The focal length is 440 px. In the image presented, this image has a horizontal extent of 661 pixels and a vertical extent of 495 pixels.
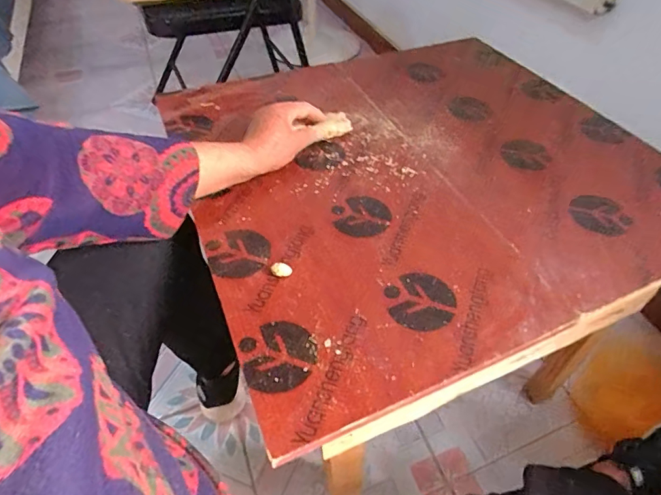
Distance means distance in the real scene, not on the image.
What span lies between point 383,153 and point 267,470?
584 millimetres

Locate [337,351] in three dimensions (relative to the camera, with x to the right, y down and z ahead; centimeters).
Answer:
(0.7, 9.4, 39.8)

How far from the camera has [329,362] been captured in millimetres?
392

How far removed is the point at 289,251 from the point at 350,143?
21.9 cm

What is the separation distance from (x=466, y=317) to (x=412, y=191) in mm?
193

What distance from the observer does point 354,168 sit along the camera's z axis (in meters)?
0.585

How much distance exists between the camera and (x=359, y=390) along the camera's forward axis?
0.373m

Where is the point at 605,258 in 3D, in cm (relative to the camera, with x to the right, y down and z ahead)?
(30.7, 1.3, 47.4)

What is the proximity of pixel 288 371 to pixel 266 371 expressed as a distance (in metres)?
0.018

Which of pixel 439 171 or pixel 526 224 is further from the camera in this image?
pixel 439 171

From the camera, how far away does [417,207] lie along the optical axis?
1.759ft

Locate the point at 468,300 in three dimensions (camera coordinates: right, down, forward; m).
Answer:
(0.141, 0.054, 0.442)

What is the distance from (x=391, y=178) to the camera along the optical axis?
0.572 meters

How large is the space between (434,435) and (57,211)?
0.715 metres

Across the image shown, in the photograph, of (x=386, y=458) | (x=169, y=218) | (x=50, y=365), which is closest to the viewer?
(x=50, y=365)

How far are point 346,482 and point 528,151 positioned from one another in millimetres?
557

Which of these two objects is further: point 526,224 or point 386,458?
point 386,458

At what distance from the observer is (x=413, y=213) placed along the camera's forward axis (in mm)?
532

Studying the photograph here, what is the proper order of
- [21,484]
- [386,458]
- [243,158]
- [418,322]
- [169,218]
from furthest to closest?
[386,458], [243,158], [169,218], [418,322], [21,484]

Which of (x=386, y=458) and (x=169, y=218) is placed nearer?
(x=169, y=218)

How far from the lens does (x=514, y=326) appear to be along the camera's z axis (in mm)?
412

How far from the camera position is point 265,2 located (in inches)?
48.60

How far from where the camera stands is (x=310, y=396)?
1.215 ft
